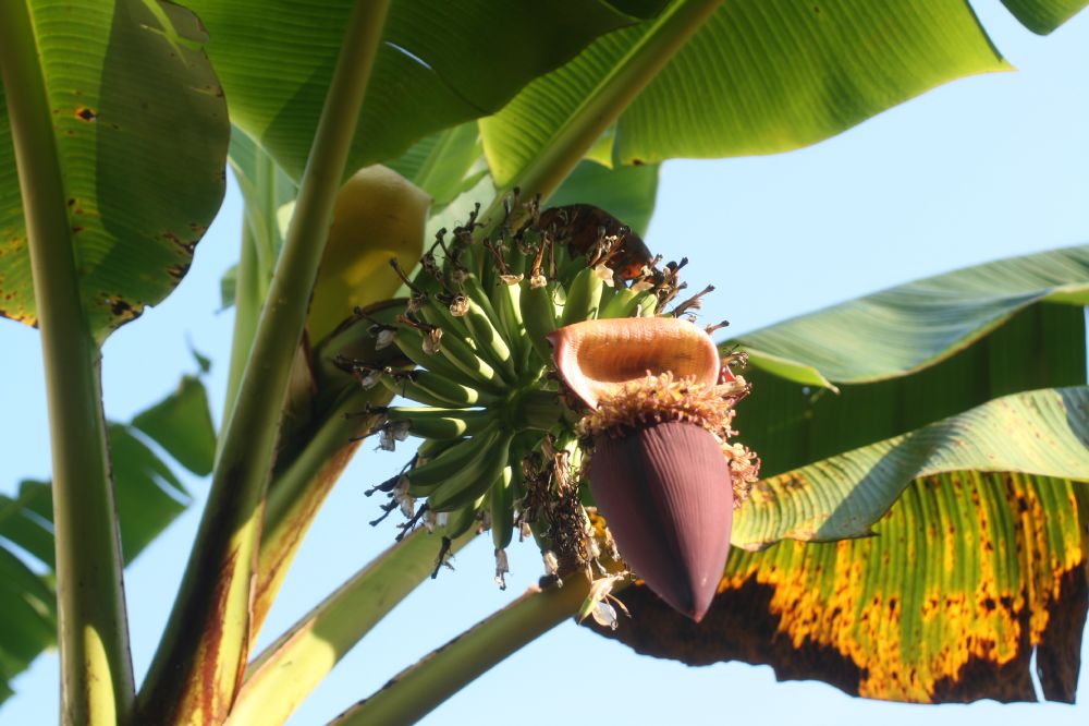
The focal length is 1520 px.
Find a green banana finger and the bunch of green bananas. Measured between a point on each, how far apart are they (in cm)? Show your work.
Green banana finger: at (435, 389), depth ≈ 132.6 cm
Bunch of green bananas: at (505, 370), depth ≈ 134.1 cm
Offset in the image plane ≈ 6.4 cm
Depth offset = 134.1 − 132.6 = 1.5 cm
Total distance = √(offset in the image plane² + depth offset²) = √(6.4² + 1.5²) = 6.6 cm
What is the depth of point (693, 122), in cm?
174.7
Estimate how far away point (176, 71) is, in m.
1.408
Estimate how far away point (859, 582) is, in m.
1.568
